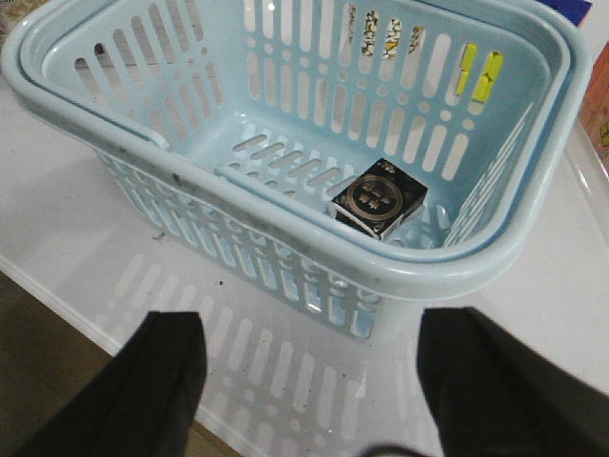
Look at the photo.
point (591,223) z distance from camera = 42.9cm
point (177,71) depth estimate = 40.6cm
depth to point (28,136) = 49.3cm
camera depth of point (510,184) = 22.2cm
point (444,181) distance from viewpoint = 42.3cm
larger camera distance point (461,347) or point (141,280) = Point (141,280)
